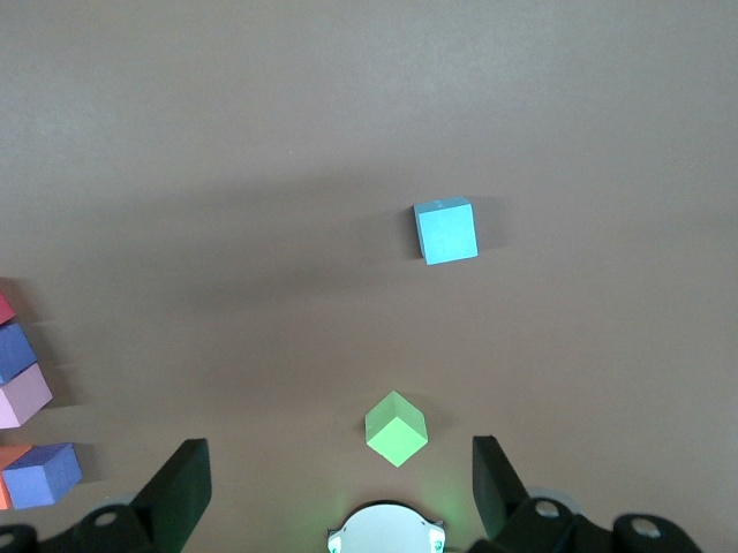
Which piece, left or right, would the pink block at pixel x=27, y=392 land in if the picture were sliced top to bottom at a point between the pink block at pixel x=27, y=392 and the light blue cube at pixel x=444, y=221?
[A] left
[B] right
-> [A]
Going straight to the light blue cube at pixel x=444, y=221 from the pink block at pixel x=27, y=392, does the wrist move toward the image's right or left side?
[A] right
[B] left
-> [A]
